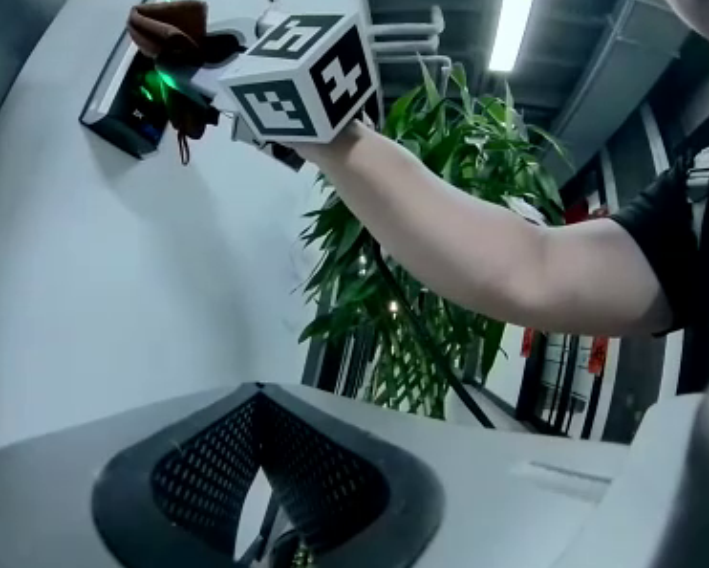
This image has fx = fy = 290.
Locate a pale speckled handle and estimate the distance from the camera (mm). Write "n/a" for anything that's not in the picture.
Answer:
n/a
